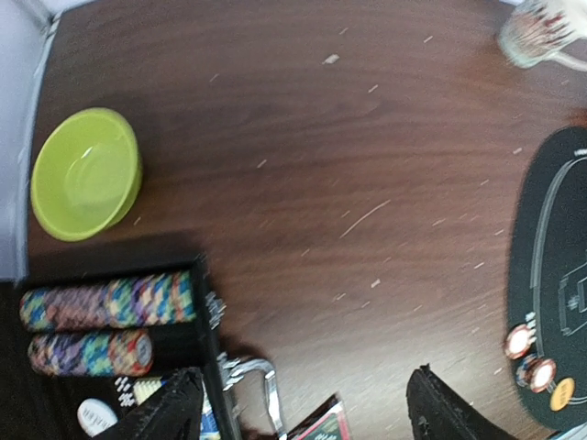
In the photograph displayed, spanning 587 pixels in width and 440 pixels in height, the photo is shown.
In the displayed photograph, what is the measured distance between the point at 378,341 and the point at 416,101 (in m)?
0.254

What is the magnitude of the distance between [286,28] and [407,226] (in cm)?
25.5

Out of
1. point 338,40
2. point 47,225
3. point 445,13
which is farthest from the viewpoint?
point 445,13

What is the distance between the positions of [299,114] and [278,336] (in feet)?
0.695

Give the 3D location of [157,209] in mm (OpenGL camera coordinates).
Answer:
(-135, 18, -267)

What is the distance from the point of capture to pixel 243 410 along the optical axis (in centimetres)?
25.3

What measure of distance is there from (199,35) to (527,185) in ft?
1.400

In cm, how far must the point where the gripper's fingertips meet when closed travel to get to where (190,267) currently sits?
16.7

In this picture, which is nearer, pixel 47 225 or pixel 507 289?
pixel 47 225

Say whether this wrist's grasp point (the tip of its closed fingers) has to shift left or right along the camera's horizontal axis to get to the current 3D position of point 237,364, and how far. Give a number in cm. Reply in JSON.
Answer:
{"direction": "left", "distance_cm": 5.5}

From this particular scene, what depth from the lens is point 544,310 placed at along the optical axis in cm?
29.3

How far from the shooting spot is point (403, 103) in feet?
0.990

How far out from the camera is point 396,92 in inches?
11.91

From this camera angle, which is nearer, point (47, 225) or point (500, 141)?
point (47, 225)

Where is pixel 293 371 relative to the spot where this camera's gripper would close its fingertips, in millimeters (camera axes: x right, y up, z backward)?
(-9, -79, -170)

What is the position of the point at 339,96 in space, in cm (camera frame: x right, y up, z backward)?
(3.8, 13.5, -29.5)

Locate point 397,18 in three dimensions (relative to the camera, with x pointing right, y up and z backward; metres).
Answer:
(0.121, 0.266, -0.316)

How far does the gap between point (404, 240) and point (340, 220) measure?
0.066 metres

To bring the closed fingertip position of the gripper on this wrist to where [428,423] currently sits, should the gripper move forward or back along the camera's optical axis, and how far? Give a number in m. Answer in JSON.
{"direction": "back", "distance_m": 0.019}

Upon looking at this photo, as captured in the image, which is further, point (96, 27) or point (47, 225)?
point (96, 27)

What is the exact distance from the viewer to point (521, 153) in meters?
0.313

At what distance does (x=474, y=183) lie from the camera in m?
0.300

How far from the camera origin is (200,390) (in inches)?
3.70

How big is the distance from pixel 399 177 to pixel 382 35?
181 millimetres

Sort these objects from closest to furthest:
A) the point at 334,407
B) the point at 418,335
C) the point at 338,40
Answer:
the point at 334,407 → the point at 418,335 → the point at 338,40

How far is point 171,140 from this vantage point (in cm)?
27.4

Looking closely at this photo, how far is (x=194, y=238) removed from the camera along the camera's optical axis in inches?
10.53
